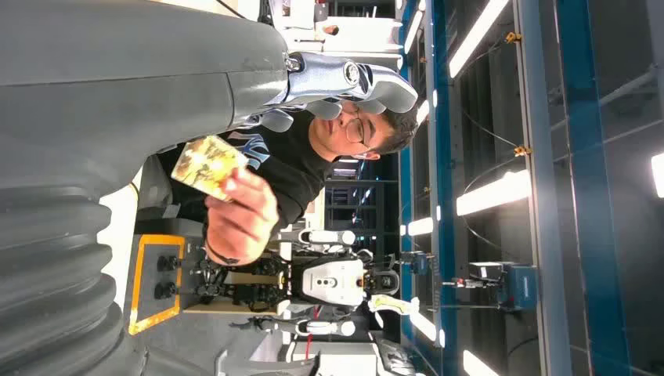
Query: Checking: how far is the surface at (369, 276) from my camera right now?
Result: Somewhere near 216 cm.
